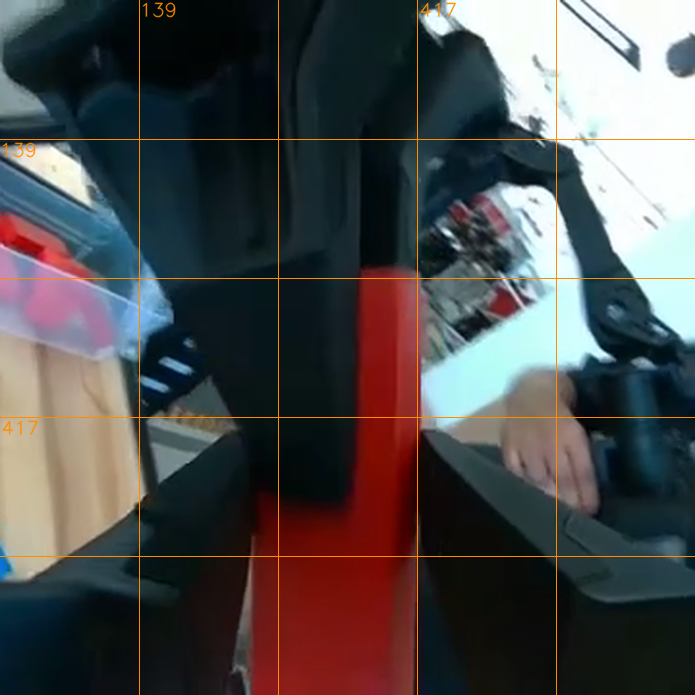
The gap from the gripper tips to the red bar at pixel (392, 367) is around 24 mm.
